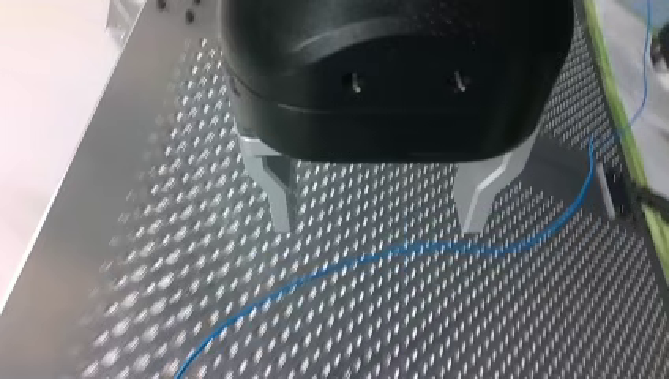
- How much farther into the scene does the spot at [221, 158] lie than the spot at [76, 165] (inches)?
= 2.6
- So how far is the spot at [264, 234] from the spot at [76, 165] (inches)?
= 6.2
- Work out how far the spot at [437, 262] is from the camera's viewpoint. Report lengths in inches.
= 20.2
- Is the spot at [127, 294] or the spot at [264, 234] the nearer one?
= spot at [127, 294]
